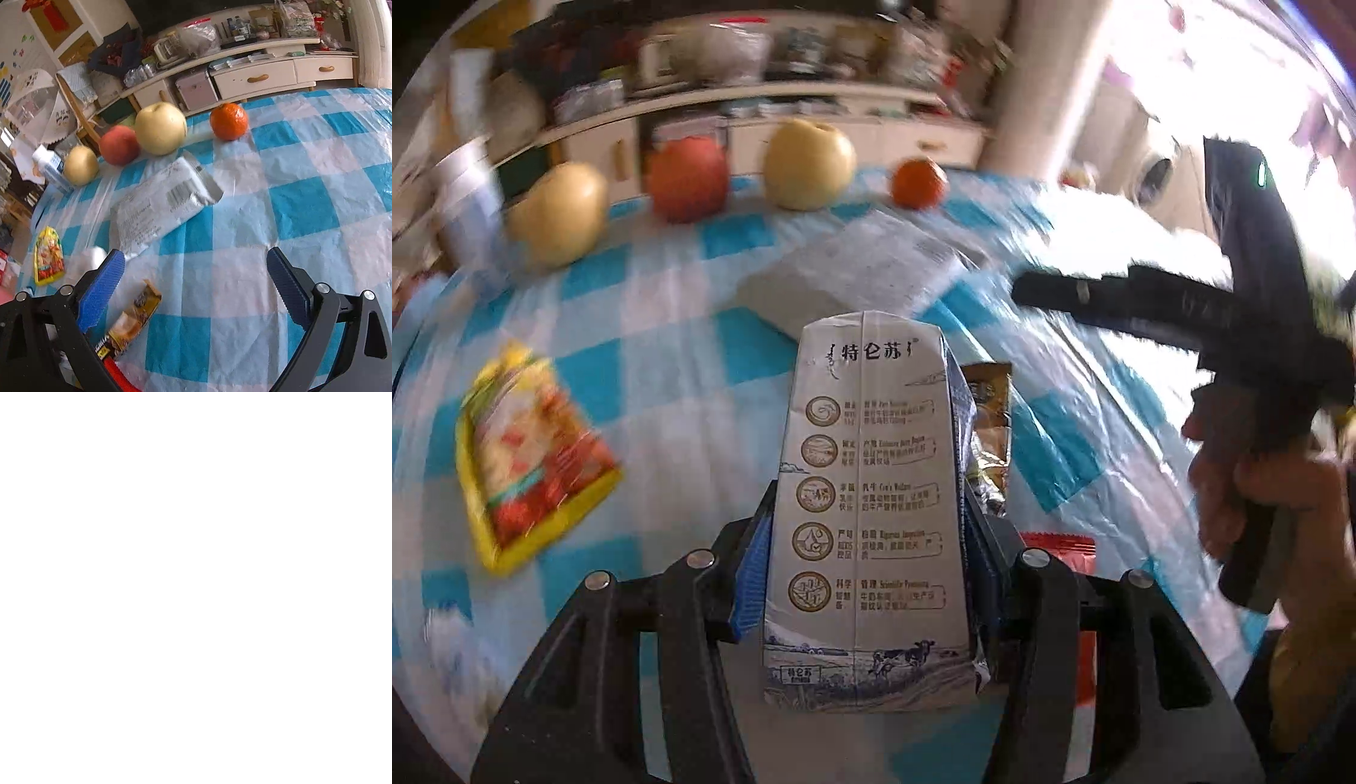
Input: does the grey-white milk carton located at column 869, row 514 sit closer to the lens than the brown coffee sachet located at column 989, row 423 does
True or false?
Output: true
Input: Give the 3D distance separating the checked tablecloth located at column 682, row 362 and the grey-white milk carton located at column 869, row 514.
Output: 12.7 cm
Input: Work out whether the checked tablecloth located at column 682, row 362 or the flat silver-grey bag located at column 856, row 272 is the more distant one.
Output: the flat silver-grey bag
